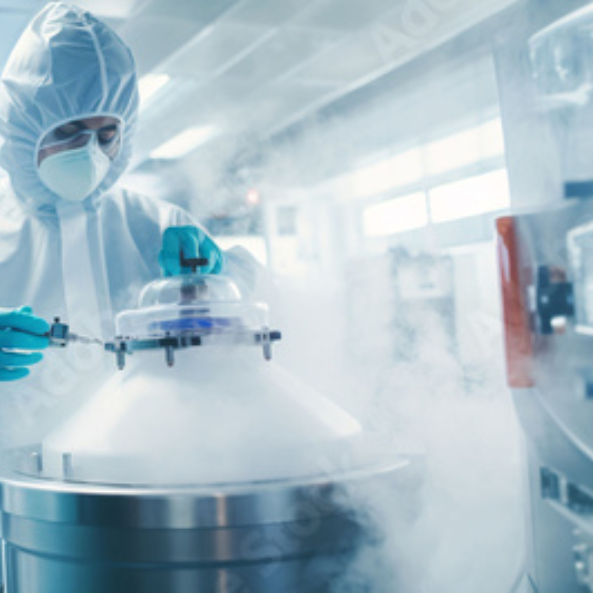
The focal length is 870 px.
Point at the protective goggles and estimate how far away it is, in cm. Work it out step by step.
Location: (81, 137)
Edge pixels: (39, 143), (121, 130)
Size in the image = √((121 − 39)² + (143 − 130)²) = 83 px
Physical size ≈ 16.1 cm
Depth = focal length × physical size / size in the image = 870 × 16.1 / 83 = 168.8 cm
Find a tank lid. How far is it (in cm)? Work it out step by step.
Location: (190, 308)
Edge pixels: (117, 317), (264, 306)
Size in the image = √((264 − 117)² + (317 − 306)²) = 147 px
Physical size ≈ 19.4 cm
Depth = focal length × physical size / size in the image = 870 × 19.4 / 147 = 114.8 cm
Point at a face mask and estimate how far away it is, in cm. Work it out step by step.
Location: (74, 170)
Edge pixels: (45, 183), (105, 157)
Size in the image = √((105 − 45)² + (183 − 157)²) = 65 px
Physical size ≈ 12.3 cm
Depth = focal length × physical size / size in the image = 870 × 12.3 / 65 = 164.6 cm
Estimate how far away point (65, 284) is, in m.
1.643
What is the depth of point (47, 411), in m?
1.520
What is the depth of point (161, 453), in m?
1.024
